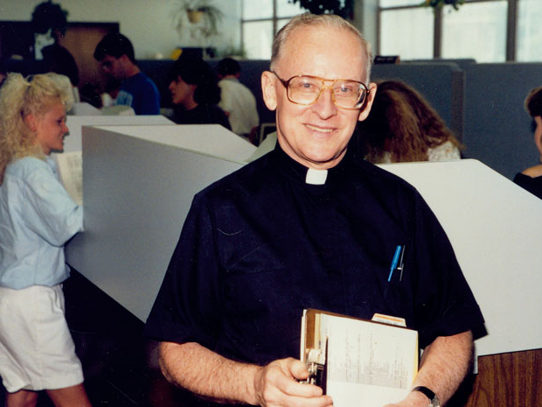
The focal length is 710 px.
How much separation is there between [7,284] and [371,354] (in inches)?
57.9

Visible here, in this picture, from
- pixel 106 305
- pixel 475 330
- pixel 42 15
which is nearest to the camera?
pixel 475 330

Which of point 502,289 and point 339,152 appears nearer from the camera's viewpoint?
point 339,152

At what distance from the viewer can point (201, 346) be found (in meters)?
1.07

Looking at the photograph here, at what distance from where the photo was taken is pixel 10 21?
1042 cm

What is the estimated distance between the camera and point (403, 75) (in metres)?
3.86

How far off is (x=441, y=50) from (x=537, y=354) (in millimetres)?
7804

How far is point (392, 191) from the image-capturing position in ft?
3.75

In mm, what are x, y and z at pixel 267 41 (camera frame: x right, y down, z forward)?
(-65, -2693, 11829)

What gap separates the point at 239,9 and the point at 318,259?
38.6ft

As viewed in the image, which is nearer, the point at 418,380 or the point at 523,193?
the point at 418,380

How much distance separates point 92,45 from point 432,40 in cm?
533

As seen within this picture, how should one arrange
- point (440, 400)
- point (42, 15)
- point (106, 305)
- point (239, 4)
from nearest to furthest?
point (440, 400) → point (106, 305) → point (42, 15) → point (239, 4)

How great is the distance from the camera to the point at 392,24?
31.8 feet

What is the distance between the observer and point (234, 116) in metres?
4.97

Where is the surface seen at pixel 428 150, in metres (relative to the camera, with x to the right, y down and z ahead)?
(0.56, -0.19, 2.51)

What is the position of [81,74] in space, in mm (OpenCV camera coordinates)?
(-2692, -1828, 10115)

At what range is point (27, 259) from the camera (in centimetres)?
215

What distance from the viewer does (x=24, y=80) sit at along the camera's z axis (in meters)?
2.31

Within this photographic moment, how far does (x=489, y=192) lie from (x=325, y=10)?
3.88 m

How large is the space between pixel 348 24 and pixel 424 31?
8448 millimetres

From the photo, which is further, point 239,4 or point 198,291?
point 239,4

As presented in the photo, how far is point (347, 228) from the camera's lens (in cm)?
111
